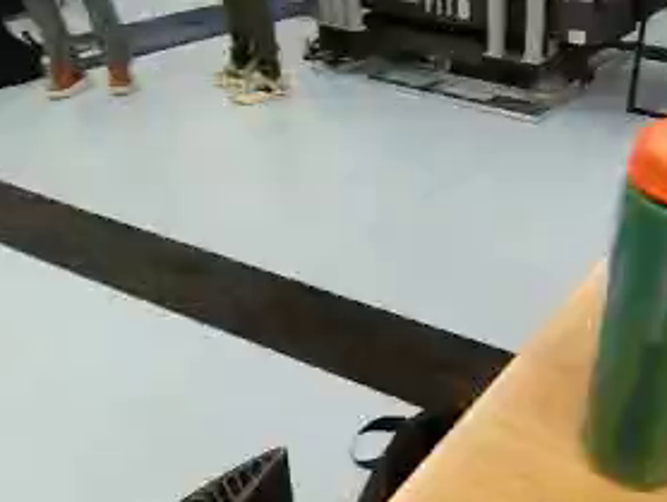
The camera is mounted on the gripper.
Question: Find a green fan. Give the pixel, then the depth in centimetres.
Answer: I can't answer that: there isn't a green fan in the photo.

